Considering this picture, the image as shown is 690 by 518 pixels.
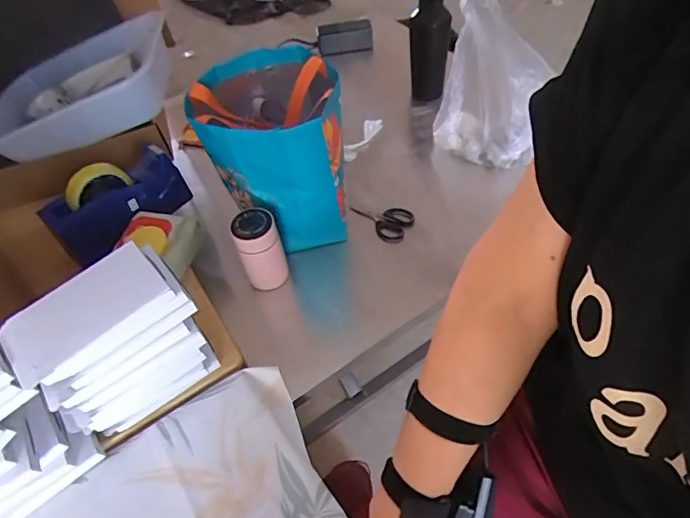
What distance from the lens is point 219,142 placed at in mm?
661

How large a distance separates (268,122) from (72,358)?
0.521m

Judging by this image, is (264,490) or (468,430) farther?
(264,490)

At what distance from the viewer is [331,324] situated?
2.353 ft

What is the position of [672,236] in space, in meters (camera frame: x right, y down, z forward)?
(0.152, -0.010, 0.222)

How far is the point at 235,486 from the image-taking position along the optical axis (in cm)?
53.9

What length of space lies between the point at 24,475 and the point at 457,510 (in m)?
0.451

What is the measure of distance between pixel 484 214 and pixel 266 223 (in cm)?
38.8

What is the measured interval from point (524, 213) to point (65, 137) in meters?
1.085

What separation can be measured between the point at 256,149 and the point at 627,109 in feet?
1.618

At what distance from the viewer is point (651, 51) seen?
22.0 cm

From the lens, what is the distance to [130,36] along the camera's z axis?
959mm

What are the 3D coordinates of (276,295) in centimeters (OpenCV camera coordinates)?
(-10.7, 5.7, 75.1)

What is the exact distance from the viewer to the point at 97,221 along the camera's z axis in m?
0.734

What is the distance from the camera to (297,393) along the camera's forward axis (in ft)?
2.136

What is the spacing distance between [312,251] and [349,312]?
0.133 meters

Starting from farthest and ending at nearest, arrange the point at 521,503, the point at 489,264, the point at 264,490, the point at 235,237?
the point at 235,237, the point at 264,490, the point at 521,503, the point at 489,264

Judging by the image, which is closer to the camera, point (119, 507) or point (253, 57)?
point (119, 507)

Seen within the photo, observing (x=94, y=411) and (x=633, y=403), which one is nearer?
(x=633, y=403)

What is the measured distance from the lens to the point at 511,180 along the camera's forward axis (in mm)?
873

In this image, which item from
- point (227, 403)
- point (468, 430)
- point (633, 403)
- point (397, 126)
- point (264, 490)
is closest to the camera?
point (633, 403)

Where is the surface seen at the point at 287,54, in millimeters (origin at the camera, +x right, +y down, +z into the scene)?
(-91, -322, 756)

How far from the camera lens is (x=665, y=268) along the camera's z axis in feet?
0.754
